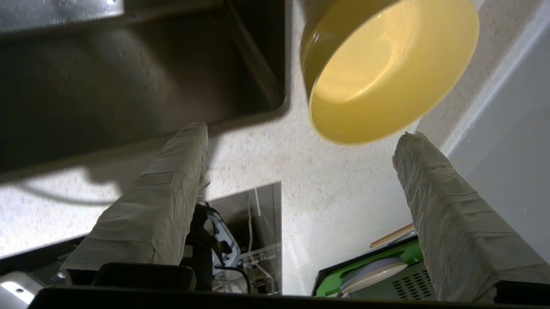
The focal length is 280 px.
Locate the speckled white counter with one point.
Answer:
[301,171]

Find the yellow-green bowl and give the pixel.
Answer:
[387, 69]

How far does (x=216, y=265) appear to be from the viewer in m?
0.449

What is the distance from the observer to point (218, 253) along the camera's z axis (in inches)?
17.32

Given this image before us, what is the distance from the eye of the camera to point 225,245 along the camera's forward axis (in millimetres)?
446

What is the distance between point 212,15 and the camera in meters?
0.356

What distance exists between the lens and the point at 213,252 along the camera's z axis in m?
0.433
